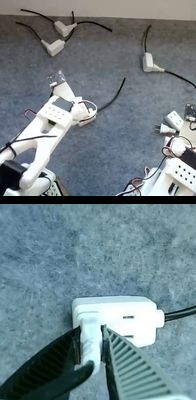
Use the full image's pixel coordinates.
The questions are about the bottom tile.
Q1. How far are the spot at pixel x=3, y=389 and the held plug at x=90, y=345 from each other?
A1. Somewhere around 1.8 inches.

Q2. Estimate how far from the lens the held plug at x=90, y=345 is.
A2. The held plug at x=90, y=345 sits about 4.5 inches away.

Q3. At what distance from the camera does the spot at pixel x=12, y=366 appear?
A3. 5.8 inches, roughly.

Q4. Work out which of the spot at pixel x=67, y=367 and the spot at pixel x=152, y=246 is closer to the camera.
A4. The spot at pixel x=67, y=367 is closer.

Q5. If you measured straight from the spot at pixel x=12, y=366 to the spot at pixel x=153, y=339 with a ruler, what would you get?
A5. Best guess: 3.5 inches.

